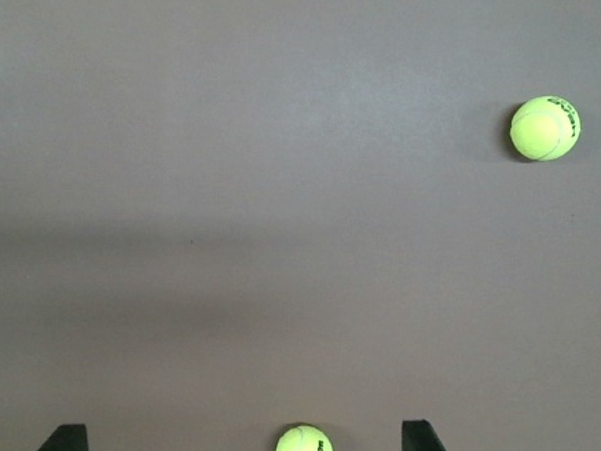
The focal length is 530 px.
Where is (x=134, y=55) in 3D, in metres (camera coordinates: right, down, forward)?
(-0.183, -0.187, 0.580)

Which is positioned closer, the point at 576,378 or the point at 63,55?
the point at 63,55

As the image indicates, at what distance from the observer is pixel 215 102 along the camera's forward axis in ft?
1.931

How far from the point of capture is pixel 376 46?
0.584m

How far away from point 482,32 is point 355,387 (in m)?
0.426

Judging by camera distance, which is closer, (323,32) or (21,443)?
(323,32)

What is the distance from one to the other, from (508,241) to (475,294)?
72 millimetres

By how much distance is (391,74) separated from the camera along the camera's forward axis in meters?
0.589

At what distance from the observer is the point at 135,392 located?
2.071 ft

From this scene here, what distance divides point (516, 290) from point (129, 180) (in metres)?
0.462

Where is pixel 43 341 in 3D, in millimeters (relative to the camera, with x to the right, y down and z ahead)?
(-308, 139, 621)

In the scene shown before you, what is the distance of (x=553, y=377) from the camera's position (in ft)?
2.093

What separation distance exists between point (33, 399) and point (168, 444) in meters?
0.173

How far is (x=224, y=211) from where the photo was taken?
0.605 m

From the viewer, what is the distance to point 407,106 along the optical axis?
593mm

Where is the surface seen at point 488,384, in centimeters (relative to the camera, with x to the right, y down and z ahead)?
(22.5, 19.0, 63.8)

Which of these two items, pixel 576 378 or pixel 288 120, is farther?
pixel 576 378

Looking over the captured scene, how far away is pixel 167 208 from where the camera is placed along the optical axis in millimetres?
603

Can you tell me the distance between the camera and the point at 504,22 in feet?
1.916

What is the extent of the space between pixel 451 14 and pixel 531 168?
7.53 inches

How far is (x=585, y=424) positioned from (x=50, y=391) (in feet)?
2.132
